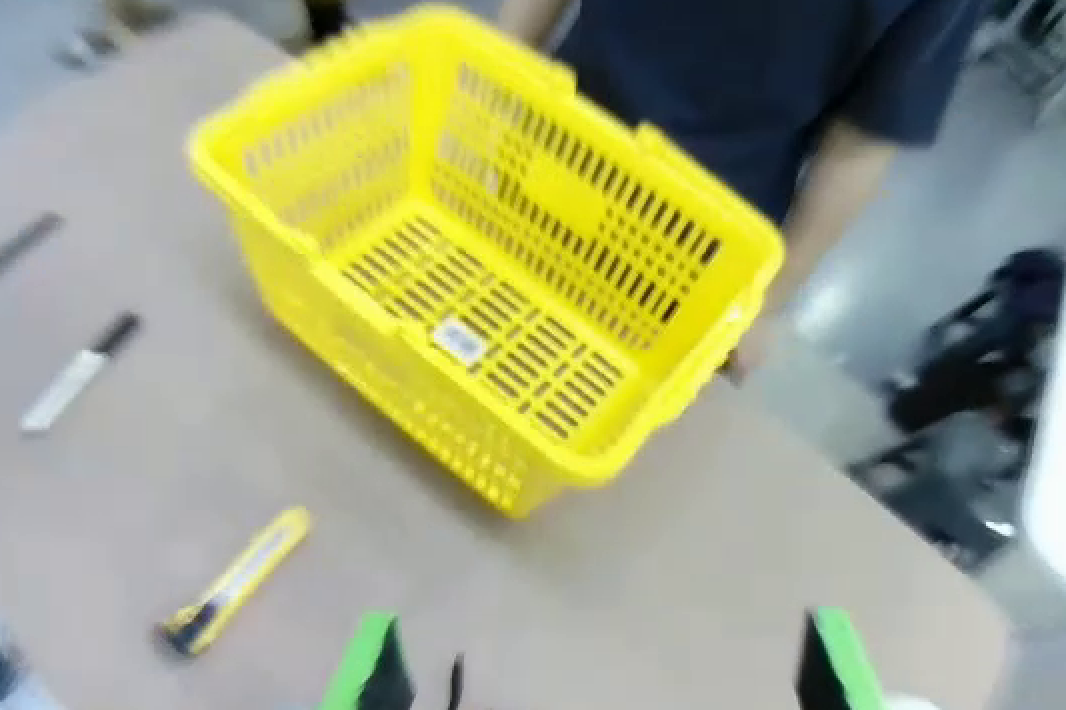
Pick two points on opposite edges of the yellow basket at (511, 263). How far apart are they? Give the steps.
Real span ≈ 27.2 cm
Edge pixels: (349, 381), (580, 99)
Apparent span = √((580 − 349)² + (381 − 99)²) = 365 px
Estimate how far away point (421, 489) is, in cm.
54.1
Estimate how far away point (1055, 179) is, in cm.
320.1
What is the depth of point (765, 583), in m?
0.585
